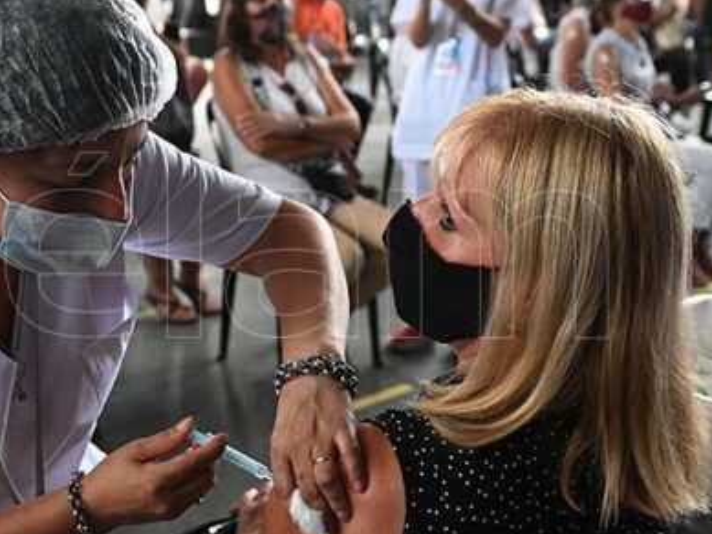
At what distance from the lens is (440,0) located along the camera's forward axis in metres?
3.63

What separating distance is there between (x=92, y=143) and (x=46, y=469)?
0.47 metres

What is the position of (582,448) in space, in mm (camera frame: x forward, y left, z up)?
(957, -200, -161)

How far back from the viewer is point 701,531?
1249 mm

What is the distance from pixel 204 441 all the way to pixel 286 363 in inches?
10.7

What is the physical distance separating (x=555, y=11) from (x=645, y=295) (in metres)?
10.4

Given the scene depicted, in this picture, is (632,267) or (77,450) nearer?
(632,267)

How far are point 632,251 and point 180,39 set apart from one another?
301 centimetres

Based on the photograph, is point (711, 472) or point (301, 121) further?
point (301, 121)

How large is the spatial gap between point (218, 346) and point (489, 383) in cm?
271

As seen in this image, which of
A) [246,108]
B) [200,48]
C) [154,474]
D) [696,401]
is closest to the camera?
[154,474]

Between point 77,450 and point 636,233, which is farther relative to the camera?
point 77,450

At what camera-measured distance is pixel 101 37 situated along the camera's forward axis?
0.93 metres

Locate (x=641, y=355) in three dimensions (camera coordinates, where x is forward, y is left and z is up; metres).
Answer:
(1.00, -0.26, -0.08)

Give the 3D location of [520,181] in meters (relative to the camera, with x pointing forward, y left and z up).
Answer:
(0.97, -0.15, 0.08)

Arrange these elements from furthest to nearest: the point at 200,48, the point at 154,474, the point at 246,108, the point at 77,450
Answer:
1. the point at 200,48
2. the point at 246,108
3. the point at 77,450
4. the point at 154,474

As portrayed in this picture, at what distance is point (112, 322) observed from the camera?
1.28m

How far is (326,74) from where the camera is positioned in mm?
3680

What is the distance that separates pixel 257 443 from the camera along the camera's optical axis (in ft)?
9.48

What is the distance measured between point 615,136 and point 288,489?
45 centimetres

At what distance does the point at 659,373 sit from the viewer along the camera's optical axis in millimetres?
1014

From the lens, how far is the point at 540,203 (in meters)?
0.95

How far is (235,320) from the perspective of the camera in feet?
12.7
